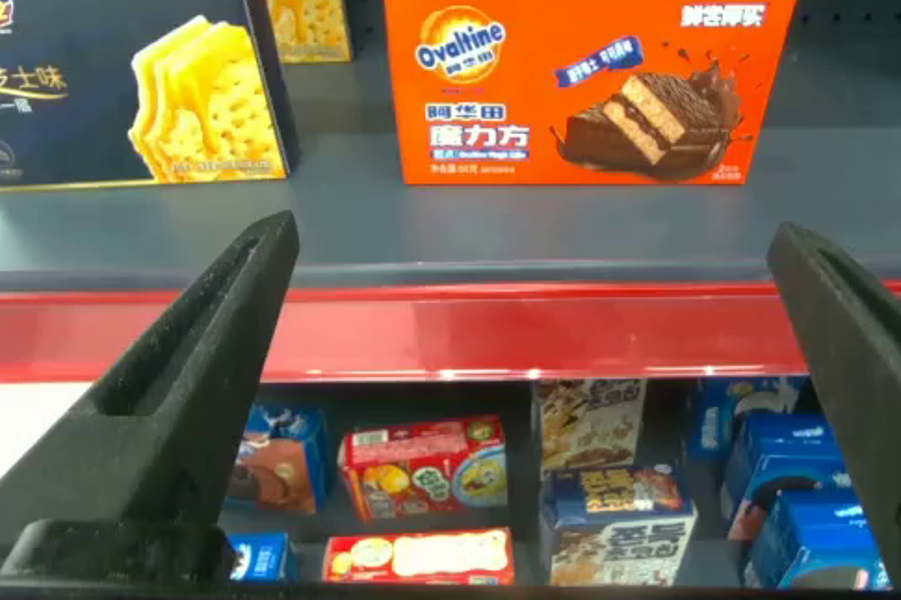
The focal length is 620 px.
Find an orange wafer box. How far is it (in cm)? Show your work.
Pixel: (587, 69)
Opposite edges: (391, 70), (775, 70)
Span in pixels = 775 - 391 = 384 px
Physical span ≈ 16.9 cm
Distance = focal length * physical span / span in pixels = 620 * 16.9 / 384 = 27.3 cm
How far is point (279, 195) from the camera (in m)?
0.299
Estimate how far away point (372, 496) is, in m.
0.517
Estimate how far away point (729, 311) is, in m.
0.250
